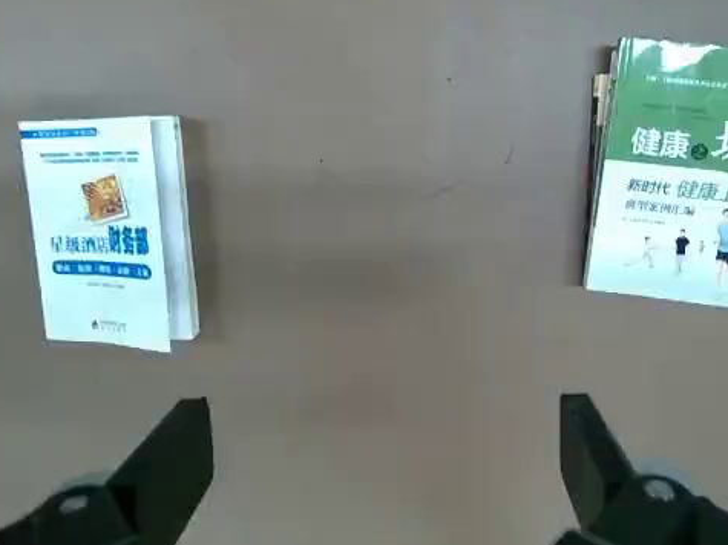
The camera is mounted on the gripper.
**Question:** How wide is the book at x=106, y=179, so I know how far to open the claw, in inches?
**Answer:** approx. 6.4 in

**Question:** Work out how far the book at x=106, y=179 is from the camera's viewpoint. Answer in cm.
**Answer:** approx. 60.1 cm

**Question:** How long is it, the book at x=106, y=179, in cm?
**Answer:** approx. 23.4 cm

